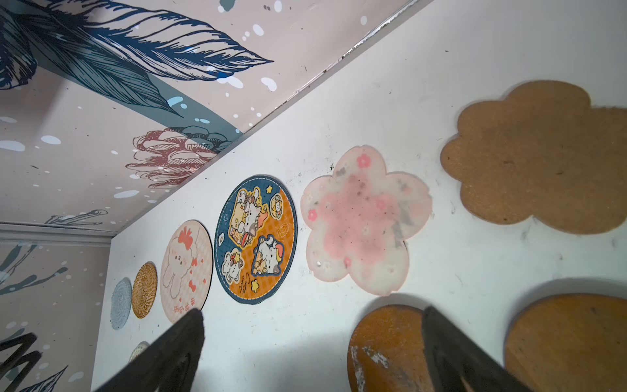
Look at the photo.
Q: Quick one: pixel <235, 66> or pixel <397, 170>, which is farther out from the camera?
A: Pixel <235, 66>.
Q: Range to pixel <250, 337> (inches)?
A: 12.0 inches.
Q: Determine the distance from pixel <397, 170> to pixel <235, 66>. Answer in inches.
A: 11.0 inches.
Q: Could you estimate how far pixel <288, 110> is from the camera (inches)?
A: 14.1 inches.
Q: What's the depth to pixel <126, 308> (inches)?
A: 20.5 inches.
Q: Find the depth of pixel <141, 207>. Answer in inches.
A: 24.7 inches.
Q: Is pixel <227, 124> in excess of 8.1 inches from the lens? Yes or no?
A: Yes.
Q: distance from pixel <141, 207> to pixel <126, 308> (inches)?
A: 9.7 inches.
